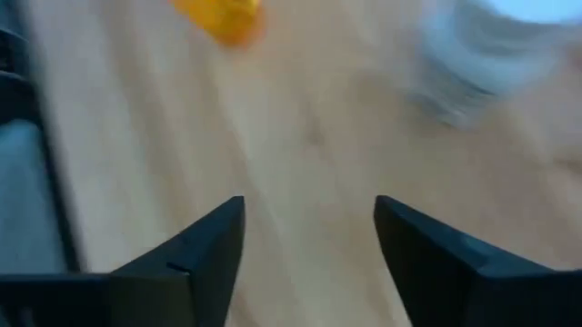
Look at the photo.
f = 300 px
To grasp the orange bottle seen at <229, 18>, the jaws have to slide left.
In this image, the depth of the orange bottle seen at <229, 18> is roughly 0.169 m.
